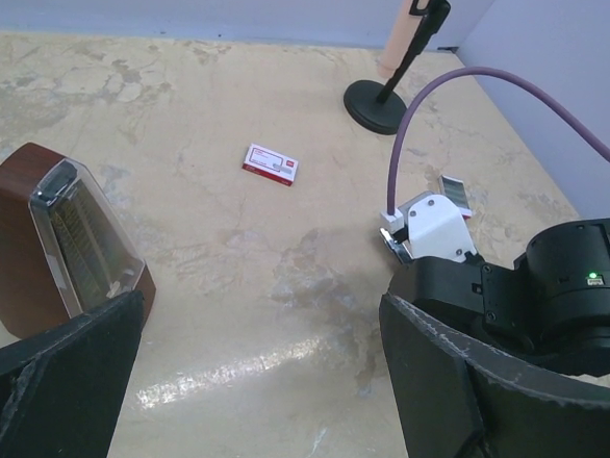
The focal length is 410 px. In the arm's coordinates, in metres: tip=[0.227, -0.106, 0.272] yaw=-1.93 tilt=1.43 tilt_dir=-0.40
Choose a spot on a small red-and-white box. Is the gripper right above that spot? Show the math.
Small red-and-white box: pixel (263, 161)
Where the gripper would land: (187, 418)
Offset right in the picture ~ 0.060 m
Offset up in the picture ~ 0.309 m
Picture right, in the arm's axes = (cos(yaw), sin(yaw)) = (cos(-1.93), sin(-1.93)) = (-0.352, -0.936)
Picture up, in the arm's axes = (-sin(yaw), cos(yaw)) = (0.936, -0.352)
Move = offset right * picture right + offset up * picture up = 0.060 * (-0.352, -0.936) + 0.309 * (0.936, -0.352) = (0.268, -0.165) m
Goal = tip + move = (0.227, -0.106) + (0.268, -0.165) = (0.495, -0.271) m
Distance to move = sqrt(0.268**2 + (-0.165)**2) = 0.315 m
Lined up (within 0.02 m)? 0.315 >= 0.02, so no
